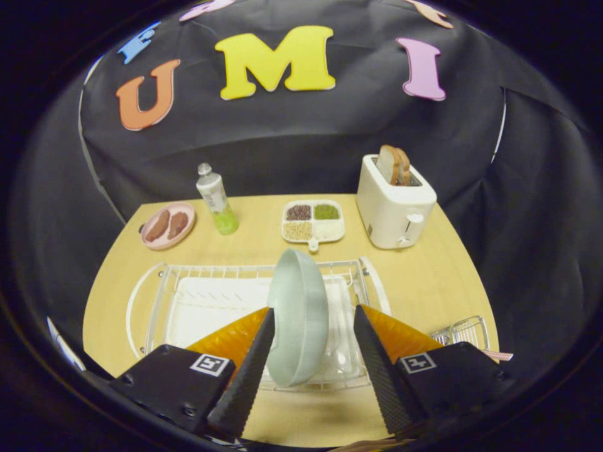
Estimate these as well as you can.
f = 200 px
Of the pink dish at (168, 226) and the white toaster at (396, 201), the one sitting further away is the pink dish.
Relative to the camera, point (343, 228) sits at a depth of 50 cm.
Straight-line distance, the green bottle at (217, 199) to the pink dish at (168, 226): 25 cm.
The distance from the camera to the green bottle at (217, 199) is 43 cm.
